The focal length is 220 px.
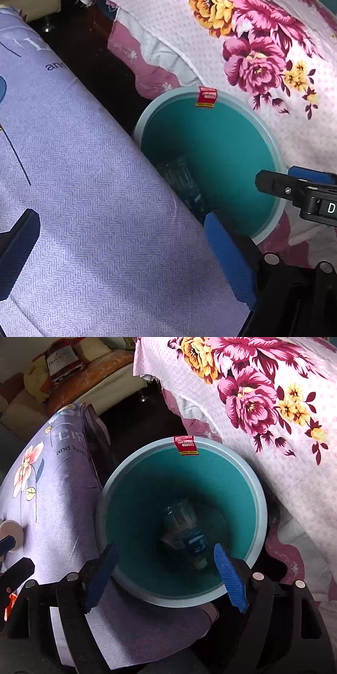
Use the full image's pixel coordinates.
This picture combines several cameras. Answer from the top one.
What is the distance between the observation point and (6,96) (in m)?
0.17

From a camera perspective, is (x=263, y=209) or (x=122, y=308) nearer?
(x=122, y=308)

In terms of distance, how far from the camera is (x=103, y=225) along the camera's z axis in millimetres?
157

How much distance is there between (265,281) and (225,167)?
1.223 ft

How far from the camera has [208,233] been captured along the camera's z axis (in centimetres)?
11.7

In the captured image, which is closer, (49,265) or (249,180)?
(49,265)

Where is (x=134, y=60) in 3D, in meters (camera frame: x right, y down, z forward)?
(-0.087, -0.306, 0.574)

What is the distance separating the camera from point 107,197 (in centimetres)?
16.5

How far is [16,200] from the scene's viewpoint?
0.14m

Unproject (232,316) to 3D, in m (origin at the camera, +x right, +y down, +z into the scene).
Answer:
(0.063, 0.128, 0.158)

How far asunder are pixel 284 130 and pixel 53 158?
382 mm

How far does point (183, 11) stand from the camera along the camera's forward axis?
0.36 meters

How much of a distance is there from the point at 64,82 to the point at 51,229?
0.14m

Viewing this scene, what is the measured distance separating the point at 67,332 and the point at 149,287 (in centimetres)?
7.2

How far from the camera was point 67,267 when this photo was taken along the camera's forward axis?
0.447 ft

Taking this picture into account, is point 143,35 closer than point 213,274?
No

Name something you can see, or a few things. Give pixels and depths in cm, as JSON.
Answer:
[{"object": "pink floral bedspread", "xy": [253, 38], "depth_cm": 31.9}, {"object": "lilac flowered cover", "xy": [62, 171], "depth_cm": 16.2}]

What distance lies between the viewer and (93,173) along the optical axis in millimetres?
169
